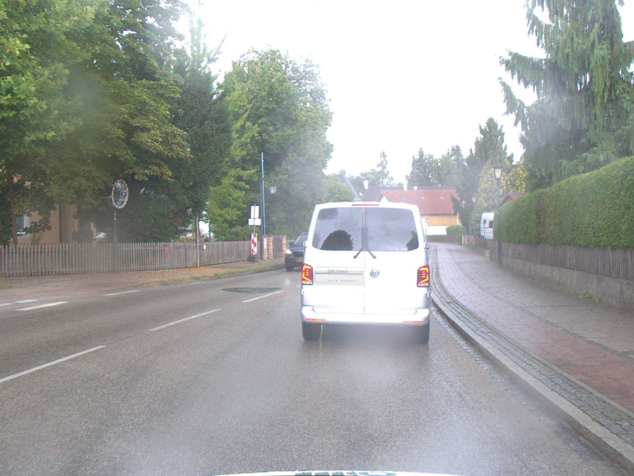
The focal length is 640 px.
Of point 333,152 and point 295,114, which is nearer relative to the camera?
point 295,114

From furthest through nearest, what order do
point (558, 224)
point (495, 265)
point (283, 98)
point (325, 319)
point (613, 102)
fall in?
point (283, 98), point (495, 265), point (613, 102), point (558, 224), point (325, 319)

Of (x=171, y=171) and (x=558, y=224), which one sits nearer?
(x=558, y=224)

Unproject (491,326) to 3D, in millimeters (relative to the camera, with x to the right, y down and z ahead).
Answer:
(2763, 1339, 10162)

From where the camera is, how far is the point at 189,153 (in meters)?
23.1

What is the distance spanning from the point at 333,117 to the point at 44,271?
3714 cm

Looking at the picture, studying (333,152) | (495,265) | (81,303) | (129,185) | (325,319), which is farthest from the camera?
(333,152)

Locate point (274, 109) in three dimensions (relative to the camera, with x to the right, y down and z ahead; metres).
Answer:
(-2.88, -8.36, 43.68)

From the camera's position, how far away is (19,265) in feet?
67.4

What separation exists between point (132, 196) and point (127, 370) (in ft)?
55.0

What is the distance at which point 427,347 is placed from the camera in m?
8.67

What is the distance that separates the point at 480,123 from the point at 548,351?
2145 inches

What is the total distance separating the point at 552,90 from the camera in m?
17.8

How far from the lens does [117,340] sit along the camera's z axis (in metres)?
9.33

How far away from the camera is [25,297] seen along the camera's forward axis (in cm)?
1508

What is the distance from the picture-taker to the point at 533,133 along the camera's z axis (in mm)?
20774

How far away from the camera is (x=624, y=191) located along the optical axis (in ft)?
38.5

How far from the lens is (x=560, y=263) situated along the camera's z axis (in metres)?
16.5

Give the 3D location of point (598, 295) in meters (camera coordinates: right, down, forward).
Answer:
(5.70, 1.11, 13.00)

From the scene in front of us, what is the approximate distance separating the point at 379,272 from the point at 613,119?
12.7m

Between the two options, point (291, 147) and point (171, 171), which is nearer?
point (171, 171)

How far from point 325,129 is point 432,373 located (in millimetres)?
47776

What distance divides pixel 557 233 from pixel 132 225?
1492cm
